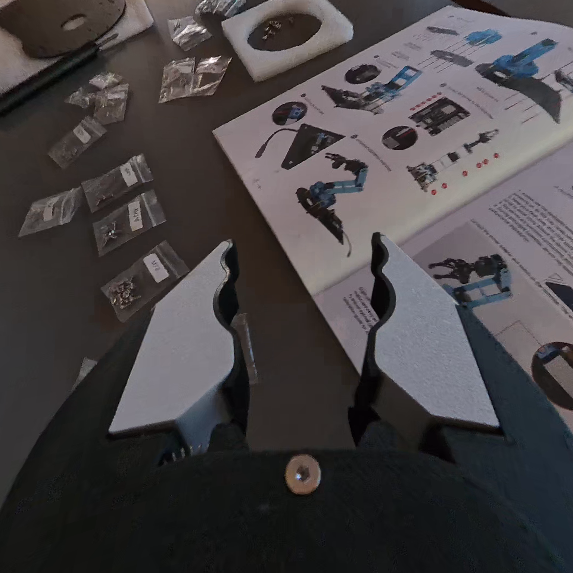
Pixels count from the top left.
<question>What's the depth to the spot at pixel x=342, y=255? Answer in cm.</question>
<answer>Maybe 20.4 cm.</answer>
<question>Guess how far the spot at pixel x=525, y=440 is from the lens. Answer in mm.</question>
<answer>The spot at pixel x=525, y=440 sits about 57 mm away.</answer>
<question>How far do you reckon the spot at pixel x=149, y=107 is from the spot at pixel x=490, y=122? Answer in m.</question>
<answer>It's about 0.336 m.</answer>
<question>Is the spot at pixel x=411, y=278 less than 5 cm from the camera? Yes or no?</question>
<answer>no</answer>
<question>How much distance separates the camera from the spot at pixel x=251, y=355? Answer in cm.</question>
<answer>The depth is 20.2 cm.</answer>
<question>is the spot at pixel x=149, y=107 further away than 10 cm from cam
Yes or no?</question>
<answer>yes</answer>
